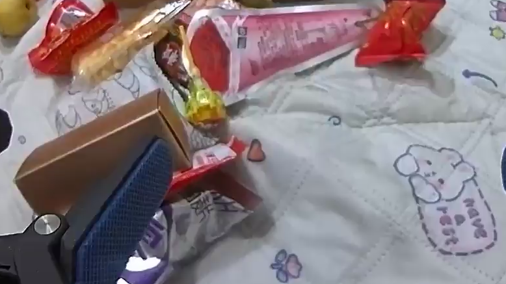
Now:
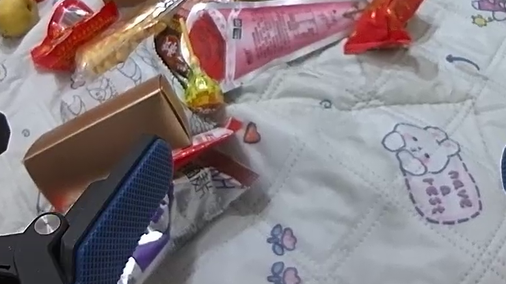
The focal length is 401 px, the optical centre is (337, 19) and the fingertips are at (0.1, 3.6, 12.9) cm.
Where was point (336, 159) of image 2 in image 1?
[345, 183]
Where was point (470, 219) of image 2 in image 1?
[484, 251]
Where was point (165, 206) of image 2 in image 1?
[163, 231]
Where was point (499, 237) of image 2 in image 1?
out of view
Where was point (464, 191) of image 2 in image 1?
[479, 220]
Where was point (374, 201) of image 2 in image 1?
[384, 230]
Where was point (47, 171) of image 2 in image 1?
[40, 190]
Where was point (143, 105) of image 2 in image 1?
[140, 124]
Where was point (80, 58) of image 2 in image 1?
[77, 65]
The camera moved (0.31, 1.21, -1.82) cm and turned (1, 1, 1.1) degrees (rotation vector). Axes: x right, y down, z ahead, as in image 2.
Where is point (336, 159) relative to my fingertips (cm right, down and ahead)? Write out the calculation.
Match in image 1: (345, 183)
Lens distortion: too large to triangulate
Depth by eye ≈ 22.4 cm
Right of the camera ≈ -0.1 cm
Down from the camera ≈ 8.2 cm
From the fingertips = (right, down, depth) − fingertips = (-0.1, 8.2, 22.4) − (0.1, 3.6, 12.9) = (-0.2, 4.6, 9.5) cm
Would the fingertips close on that exact spot? no
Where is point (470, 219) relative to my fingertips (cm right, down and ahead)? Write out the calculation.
Match in image 1: (484, 251)
Lens distortion: too large to triangulate
Depth by eye ≈ 18.8 cm
Right of the camera ≈ 7.1 cm
Down from the camera ≈ 10.8 cm
From the fingertips = (right, down, depth) − fingertips = (7.1, 10.8, 18.8) − (0.1, 3.6, 12.9) = (7.0, 7.2, 5.9) cm
Would the fingertips close on that exact spot? no
